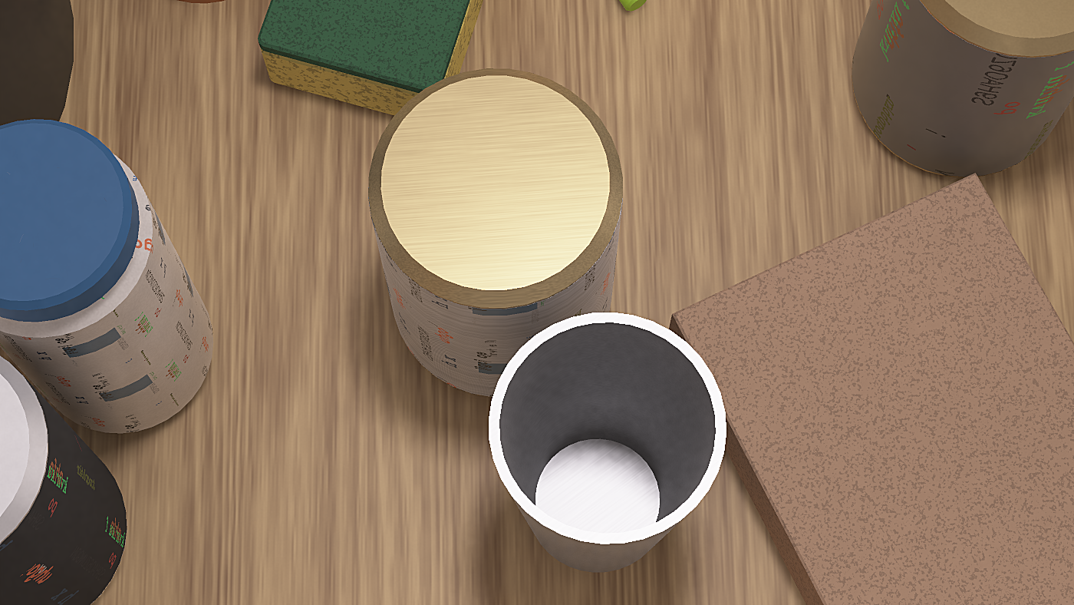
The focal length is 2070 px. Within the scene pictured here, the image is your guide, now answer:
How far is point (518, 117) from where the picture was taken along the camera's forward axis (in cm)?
60.1

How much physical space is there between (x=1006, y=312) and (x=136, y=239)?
28.1cm

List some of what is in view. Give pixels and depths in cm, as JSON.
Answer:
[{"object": "can", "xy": [493, 219], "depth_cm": 59.2}]

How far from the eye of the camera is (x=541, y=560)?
674 mm

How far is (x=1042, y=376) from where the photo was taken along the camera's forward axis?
0.66m

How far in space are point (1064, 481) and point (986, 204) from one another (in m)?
0.10

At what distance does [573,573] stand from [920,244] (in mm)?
156

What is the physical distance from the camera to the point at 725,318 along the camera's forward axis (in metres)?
0.67

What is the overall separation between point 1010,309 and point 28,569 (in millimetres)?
318

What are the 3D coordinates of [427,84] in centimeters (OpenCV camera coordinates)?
(-3.6, -7.2, 68.7)

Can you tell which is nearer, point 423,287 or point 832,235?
point 423,287

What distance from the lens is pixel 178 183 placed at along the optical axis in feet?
2.34

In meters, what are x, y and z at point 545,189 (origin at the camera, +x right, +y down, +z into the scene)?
(0.003, -0.033, 0.595)

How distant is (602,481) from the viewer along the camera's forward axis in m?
0.68

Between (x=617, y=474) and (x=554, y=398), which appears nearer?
(x=554, y=398)

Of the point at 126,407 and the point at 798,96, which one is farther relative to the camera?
the point at 798,96

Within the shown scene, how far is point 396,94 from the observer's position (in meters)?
0.70

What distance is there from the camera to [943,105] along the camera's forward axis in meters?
0.66
